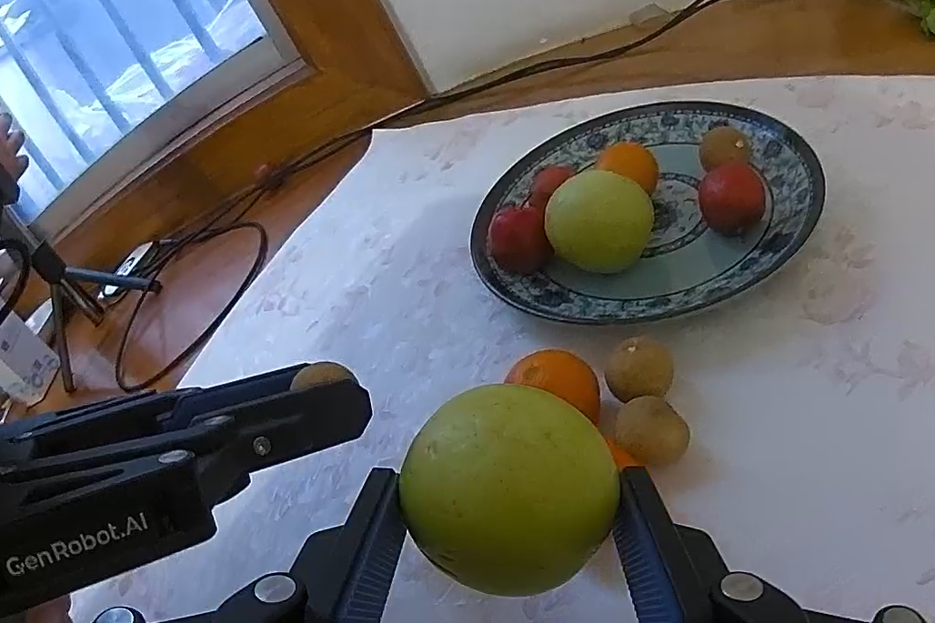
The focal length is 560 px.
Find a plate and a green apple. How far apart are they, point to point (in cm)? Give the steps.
Plate: pixel (690, 266), depth ≈ 23.4 cm
Green apple: pixel (508, 479), depth ≈ 10.0 cm
Gap in the image plane ≈ 9.6 cm
Depth gap = 23.4 − 10.0 = 13.4 cm
Total distance = √(gap in the image plane² + depth gap²) = √(9.6² + 13.4²) = 16.5 cm
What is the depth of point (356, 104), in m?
0.532
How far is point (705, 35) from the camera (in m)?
0.424
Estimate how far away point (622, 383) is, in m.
0.193
